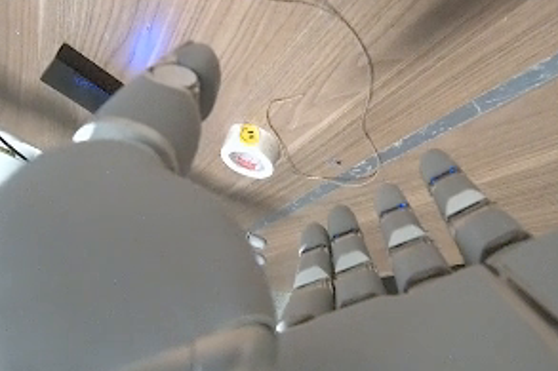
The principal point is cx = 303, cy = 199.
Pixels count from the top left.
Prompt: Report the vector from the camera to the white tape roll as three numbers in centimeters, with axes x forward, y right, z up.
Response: (47.7, -5.9, 5.8)

